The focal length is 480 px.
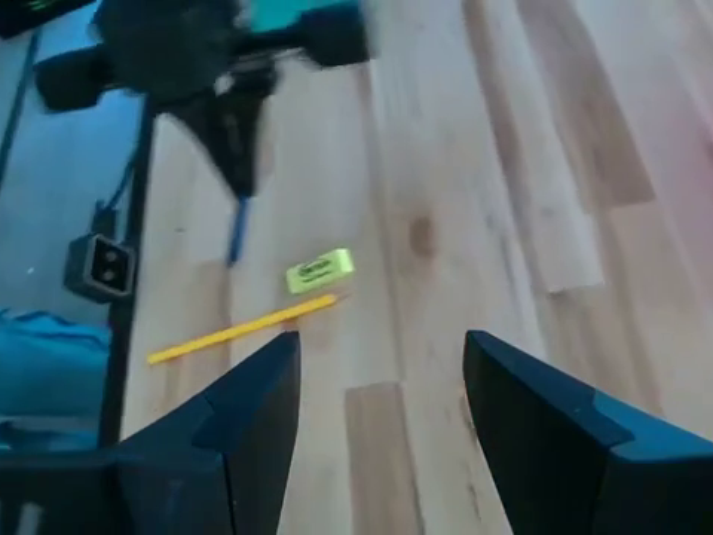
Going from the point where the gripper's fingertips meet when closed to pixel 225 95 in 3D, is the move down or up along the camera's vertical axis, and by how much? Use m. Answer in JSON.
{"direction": "up", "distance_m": 0.117}

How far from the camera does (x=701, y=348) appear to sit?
27.7 centimetres

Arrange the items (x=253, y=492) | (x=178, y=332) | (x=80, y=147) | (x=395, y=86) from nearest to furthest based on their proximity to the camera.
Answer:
(x=253, y=492) → (x=178, y=332) → (x=395, y=86) → (x=80, y=147)

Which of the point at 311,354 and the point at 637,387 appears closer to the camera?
the point at 637,387

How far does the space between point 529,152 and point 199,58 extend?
0.242 m

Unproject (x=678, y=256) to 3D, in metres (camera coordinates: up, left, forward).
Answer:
(0.007, -0.197, 0.300)

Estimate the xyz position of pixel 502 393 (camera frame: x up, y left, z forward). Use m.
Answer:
(-0.023, -0.026, 0.088)

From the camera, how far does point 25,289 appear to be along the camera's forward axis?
1.646 m

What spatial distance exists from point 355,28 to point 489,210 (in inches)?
6.29

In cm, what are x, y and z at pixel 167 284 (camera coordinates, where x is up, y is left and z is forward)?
(-1.4, 16.1, 40.4)

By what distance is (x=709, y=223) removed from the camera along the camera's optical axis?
30.2cm

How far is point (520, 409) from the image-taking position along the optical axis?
0.266 feet

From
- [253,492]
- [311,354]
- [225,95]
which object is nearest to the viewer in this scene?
[253,492]

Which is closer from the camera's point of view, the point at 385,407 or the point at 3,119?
the point at 385,407

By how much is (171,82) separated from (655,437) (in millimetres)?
230

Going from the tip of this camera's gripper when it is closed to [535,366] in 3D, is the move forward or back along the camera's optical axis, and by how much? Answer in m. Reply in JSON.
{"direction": "back", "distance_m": 0.021}

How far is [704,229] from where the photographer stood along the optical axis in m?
0.301

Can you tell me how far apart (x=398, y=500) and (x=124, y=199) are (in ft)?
1.166

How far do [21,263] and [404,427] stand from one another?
1875 millimetres

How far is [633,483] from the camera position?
2.20 inches

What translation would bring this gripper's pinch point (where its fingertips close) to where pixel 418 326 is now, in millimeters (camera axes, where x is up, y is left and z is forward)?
(-21, -34, 220)

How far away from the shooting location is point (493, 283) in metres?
0.326

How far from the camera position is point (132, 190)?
0.459m

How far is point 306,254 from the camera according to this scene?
14.81 inches

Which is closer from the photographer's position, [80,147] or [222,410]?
[222,410]

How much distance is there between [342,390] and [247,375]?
0.255m

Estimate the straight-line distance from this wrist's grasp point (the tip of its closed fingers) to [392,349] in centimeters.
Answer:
22.2
